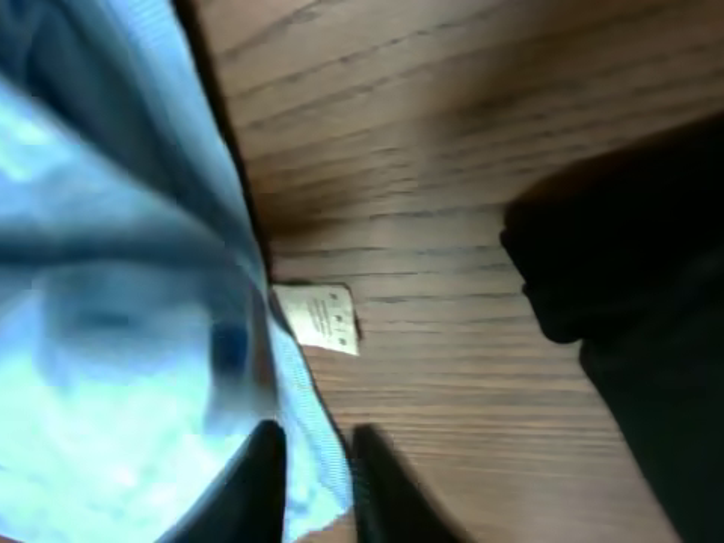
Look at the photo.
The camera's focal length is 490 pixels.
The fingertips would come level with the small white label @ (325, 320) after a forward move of 0.069 m.
